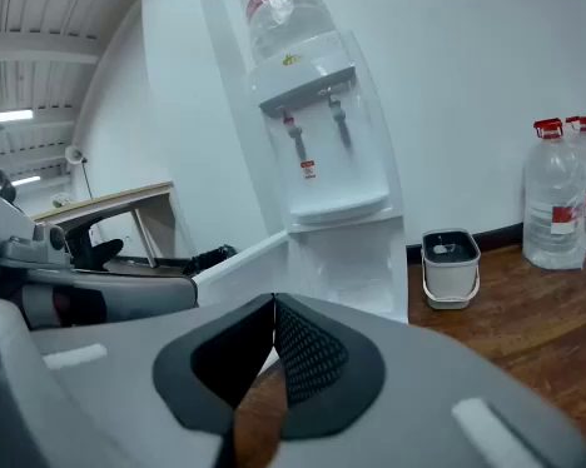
> Going by depth from the camera, is the spot at pixel column 193, row 265 the nearer one relative to the bucket at column 450, row 264? Yes or no?
No.
> Which one is more distant from the lens: the spot at pixel column 318, row 223 or the spot at pixel column 437, row 255?
spot at pixel column 437, row 255
> camera to the door at column 244, row 264 distance pls
Give it in inches.
16.5
